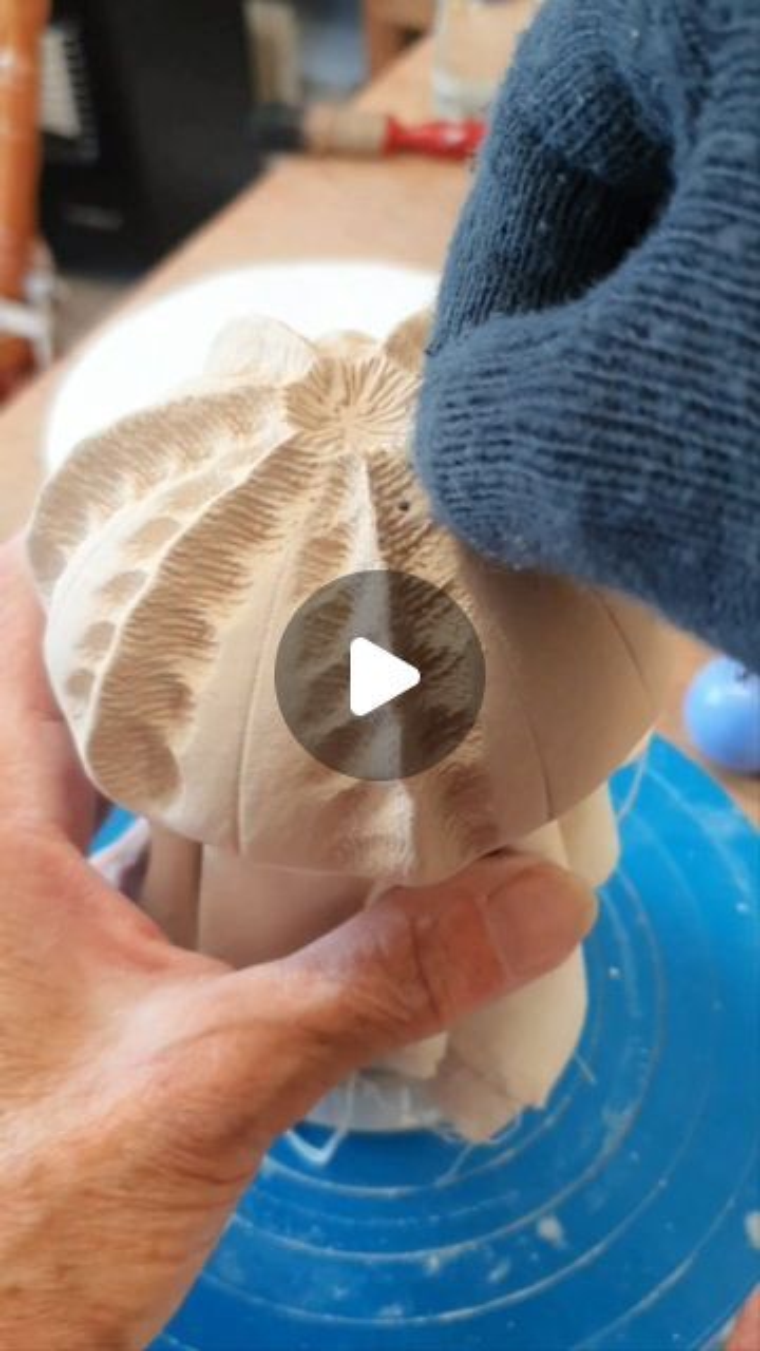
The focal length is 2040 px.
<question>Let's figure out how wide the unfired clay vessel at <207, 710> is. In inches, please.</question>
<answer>roughly 3.7in</answer>
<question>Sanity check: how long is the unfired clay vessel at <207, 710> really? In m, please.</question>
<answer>roughly 0.149m</answer>
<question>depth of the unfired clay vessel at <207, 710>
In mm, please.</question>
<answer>roughly 388mm</answer>
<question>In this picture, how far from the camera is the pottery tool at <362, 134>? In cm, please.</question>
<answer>roughly 77.4cm</answer>
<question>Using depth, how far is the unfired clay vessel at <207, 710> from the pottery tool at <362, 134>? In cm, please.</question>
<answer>roughly 44.2cm</answer>
